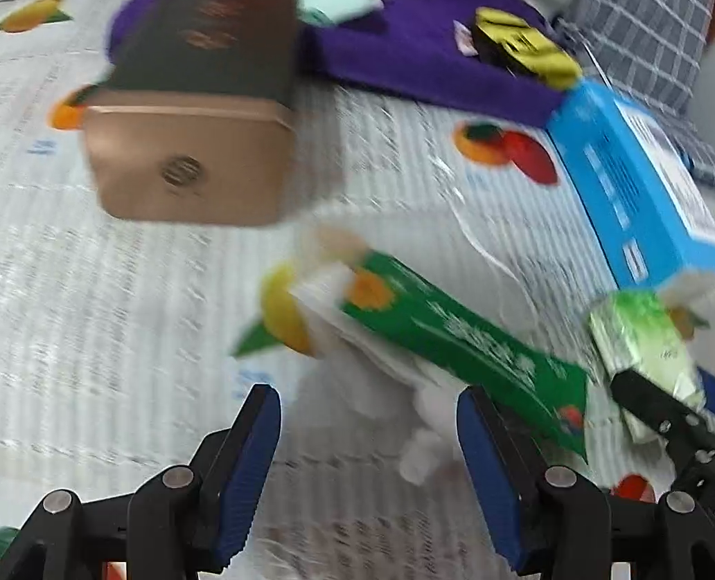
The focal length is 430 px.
[request] In this photo, does the spot at pixel (454,171) lie less than 55 cm from the point the shot was taken from?
[reply] yes
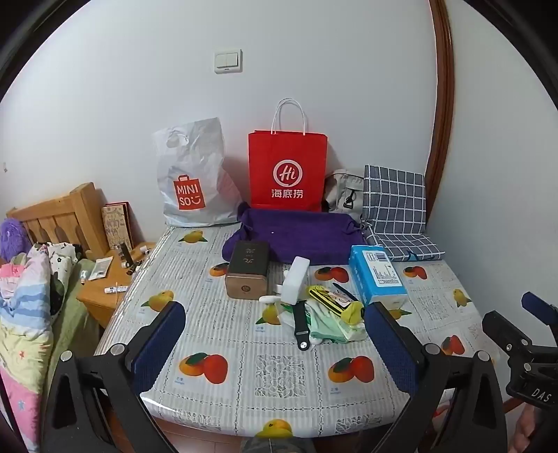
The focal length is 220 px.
[request] In this photo, does the spot at pixel (294,176) lie less than 80 cm from the point the shot was taken from?
[reply] yes
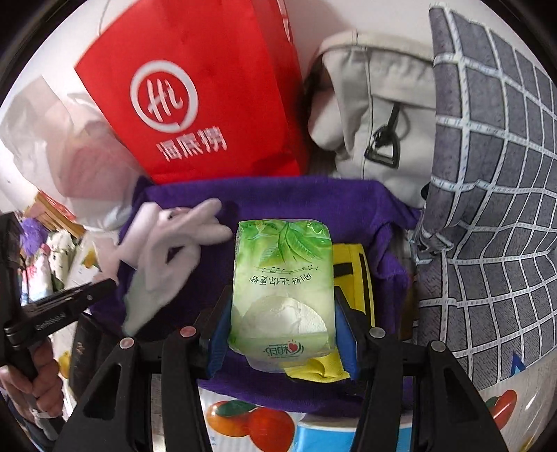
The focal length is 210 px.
[request] In this photo, does the spot at pixel (305,289) lie less than 20 cm from the point the shot was taken from?
[reply] yes
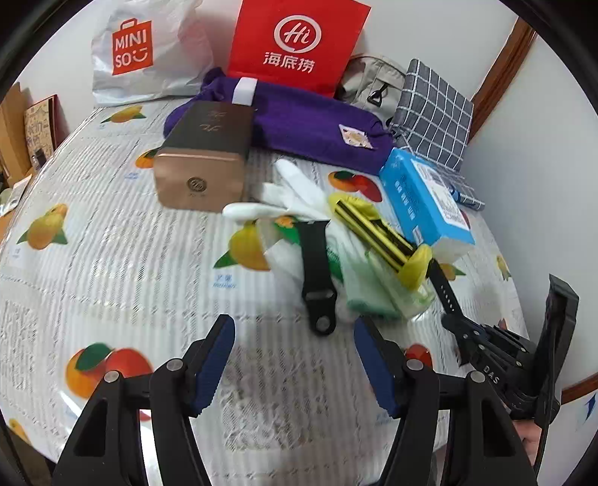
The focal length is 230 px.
[request] In this photo, does the spot at pixel (472,210) lie less than 100 cm from the point the shot was taken from?
[reply] yes
